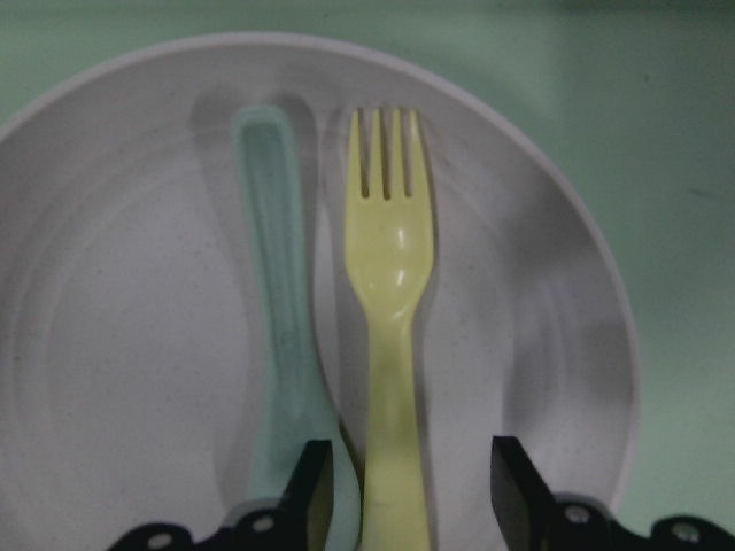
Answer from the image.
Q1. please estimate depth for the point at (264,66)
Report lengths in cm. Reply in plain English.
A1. It's about 13.5 cm away.

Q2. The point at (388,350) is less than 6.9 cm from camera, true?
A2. No.

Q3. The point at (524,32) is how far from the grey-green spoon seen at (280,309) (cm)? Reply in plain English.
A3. Looks like 10.8 cm.

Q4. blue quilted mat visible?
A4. No.

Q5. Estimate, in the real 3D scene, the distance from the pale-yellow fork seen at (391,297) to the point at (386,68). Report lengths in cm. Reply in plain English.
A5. 6.3 cm or so.

